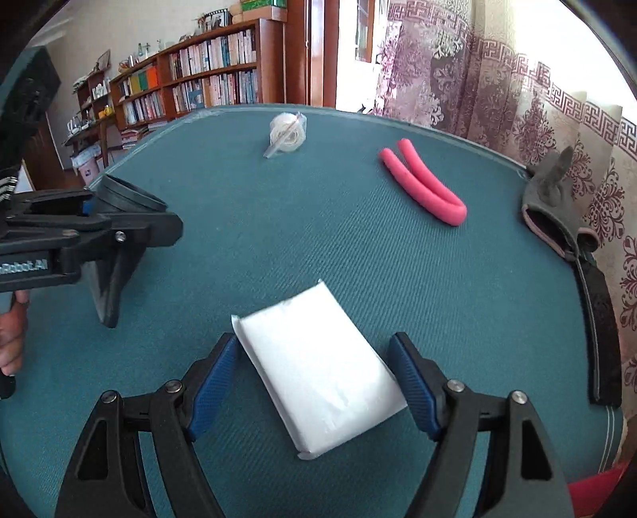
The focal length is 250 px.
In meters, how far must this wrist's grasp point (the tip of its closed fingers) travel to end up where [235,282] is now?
0.061

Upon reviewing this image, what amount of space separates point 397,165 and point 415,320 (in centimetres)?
15.4

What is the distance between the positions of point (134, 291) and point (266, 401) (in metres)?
0.124

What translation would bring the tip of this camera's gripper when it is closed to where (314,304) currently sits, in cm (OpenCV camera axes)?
(-0.1, -2.0, -0.6)

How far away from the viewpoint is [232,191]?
0.209 metres

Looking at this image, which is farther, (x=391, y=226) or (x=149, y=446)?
(x=391, y=226)

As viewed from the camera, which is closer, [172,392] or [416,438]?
[172,392]

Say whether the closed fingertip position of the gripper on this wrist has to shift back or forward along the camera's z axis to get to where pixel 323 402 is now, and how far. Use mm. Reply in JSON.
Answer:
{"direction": "back", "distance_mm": 36}

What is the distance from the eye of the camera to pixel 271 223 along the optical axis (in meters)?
0.179

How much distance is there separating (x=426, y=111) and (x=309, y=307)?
1.391 ft

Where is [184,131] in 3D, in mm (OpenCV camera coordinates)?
(-235, -256, 347)

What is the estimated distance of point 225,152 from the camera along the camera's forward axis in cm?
26.6

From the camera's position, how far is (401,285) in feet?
0.471

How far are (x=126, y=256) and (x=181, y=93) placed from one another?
68.77 inches

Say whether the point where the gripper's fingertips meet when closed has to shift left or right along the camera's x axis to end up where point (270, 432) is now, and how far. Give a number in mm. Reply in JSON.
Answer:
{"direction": "left", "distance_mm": 21}

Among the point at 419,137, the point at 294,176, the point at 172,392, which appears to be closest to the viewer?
the point at 172,392

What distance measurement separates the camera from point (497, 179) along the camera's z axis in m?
0.238

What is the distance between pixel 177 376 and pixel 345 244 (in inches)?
5.25

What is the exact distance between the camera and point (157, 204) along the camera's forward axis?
0.113 meters

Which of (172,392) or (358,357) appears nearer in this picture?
(172,392)

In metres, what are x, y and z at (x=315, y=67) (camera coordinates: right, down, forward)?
(0.013, -1.205, 1.065)

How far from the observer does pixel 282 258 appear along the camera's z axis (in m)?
0.158

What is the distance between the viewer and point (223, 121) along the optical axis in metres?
0.353

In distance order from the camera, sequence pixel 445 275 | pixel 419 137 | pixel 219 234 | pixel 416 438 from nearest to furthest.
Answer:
pixel 416 438 → pixel 445 275 → pixel 219 234 → pixel 419 137

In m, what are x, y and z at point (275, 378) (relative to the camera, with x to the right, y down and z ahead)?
(-0.017, 0.047, 0.099)

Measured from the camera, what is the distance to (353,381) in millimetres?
98

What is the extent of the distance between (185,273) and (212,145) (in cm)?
22.5
